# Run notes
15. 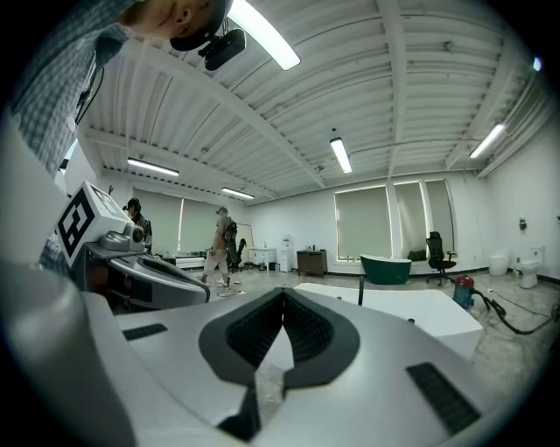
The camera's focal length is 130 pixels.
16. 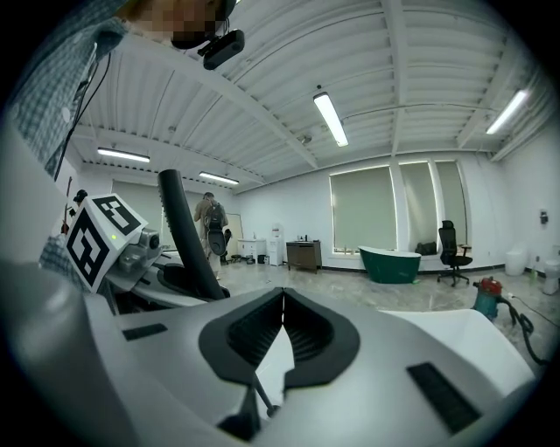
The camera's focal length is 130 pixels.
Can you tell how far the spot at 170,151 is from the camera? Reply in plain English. Approximately 214 cm.
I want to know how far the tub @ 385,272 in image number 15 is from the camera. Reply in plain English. About 242 cm from the camera.
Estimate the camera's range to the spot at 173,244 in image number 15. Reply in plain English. 370 cm.
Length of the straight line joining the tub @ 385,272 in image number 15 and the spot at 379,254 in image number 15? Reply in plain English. I get 87 cm.
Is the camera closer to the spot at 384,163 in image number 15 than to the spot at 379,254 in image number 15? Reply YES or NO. YES
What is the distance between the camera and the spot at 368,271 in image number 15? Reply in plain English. Somewhere near 274 cm.
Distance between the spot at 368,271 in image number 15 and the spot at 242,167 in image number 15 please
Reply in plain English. approx 405 cm
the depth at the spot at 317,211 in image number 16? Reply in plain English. The spot at 317,211 in image number 16 sits about 357 cm away.
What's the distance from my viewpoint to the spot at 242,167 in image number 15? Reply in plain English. Around 309 cm.
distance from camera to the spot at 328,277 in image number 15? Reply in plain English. Looks like 347 cm.
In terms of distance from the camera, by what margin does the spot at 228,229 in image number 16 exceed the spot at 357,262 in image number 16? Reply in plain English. by 102 cm
